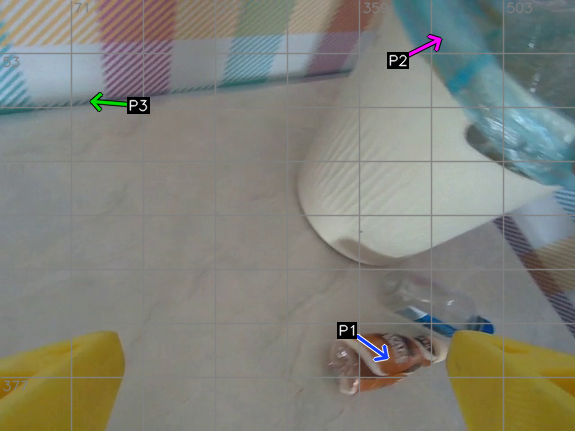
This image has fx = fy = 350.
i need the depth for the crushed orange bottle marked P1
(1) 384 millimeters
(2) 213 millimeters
(1) 384 millimeters
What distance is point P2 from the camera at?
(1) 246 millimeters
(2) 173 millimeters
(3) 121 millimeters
(1) 246 millimeters
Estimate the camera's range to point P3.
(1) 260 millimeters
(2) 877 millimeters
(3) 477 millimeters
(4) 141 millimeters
(3) 477 millimeters
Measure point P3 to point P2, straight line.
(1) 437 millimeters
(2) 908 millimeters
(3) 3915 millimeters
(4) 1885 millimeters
(1) 437 millimeters
